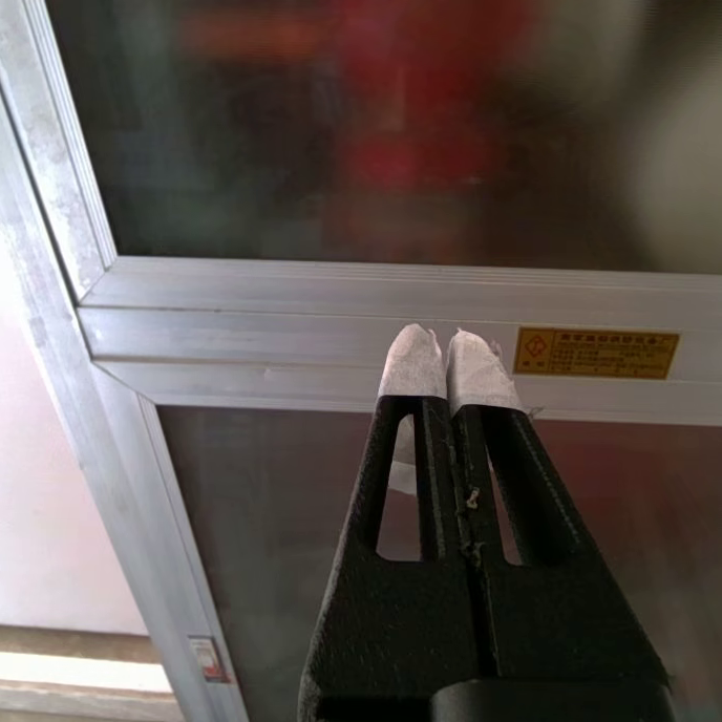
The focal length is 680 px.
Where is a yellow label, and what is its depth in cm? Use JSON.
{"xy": [594, 352], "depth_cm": 39.8}
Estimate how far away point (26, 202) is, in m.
0.37
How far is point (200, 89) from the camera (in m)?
0.33
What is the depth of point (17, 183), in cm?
36.1
